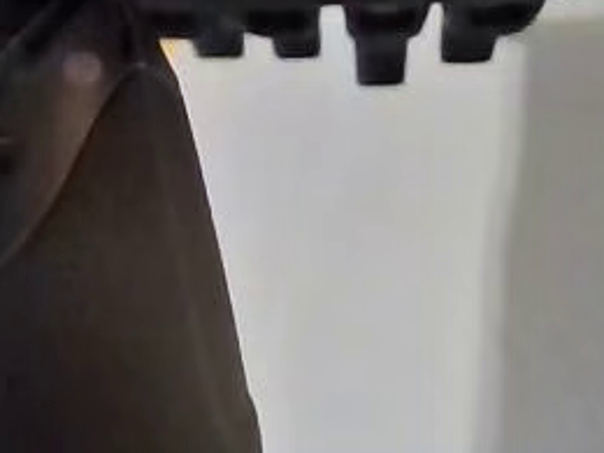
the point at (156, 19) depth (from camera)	0.080 meters
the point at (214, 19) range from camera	0.081 meters
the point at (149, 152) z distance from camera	0.065 meters
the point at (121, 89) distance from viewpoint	0.064 meters
